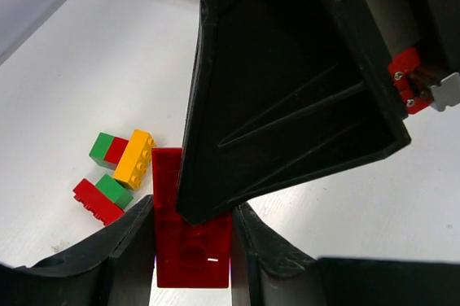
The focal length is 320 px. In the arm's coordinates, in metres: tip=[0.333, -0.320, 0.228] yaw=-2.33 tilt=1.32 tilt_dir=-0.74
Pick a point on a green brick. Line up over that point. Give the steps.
Green brick: at (103, 142)
Spot straight below the gripper: (191, 203)
Error right in the picture ~ -0.121 m
Error up in the picture ~ 0.133 m
Picture right, in the arm's axes = (cos(yaw), sin(yaw)) = (cos(-2.33), sin(-2.33)) = (-0.688, -0.725)
Picture up, in the arm's axes = (-sin(yaw), cos(yaw)) = (0.725, -0.688)
Move = error right * picture right + error up * picture up = -0.121 * (-0.688, -0.725) + 0.133 * (0.725, -0.688) = (0.180, -0.004) m
New position = tip + move = (0.333, -0.320) + (0.180, -0.004) = (0.513, -0.324) m
Length of the move = sqrt(0.180**2 + (-0.004)**2) = 0.180 m
Already lined up (within 0.02 m)? 0.180 >= 0.02, so no
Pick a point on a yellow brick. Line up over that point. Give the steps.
Yellow brick: at (130, 171)
Spot straight below the gripper: (191, 203)
Error right in the picture ~ -0.086 m
Error up in the picture ~ 0.096 m
Picture right, in the arm's axes = (cos(yaw), sin(yaw)) = (cos(-2.33), sin(-2.33)) = (-0.688, -0.725)
Picture up, in the arm's axes = (-sin(yaw), cos(yaw)) = (0.725, -0.688)
Move = error right * picture right + error up * picture up = -0.086 * (-0.688, -0.725) + 0.096 * (0.725, -0.688) = (0.129, -0.004) m
New position = tip + move = (0.333, -0.320) + (0.129, -0.004) = (0.462, -0.324) m
Length of the move = sqrt(0.129**2 + (-0.004)**2) = 0.129 m
Already lined up (within 0.02 m)? 0.129 >= 0.02, so no
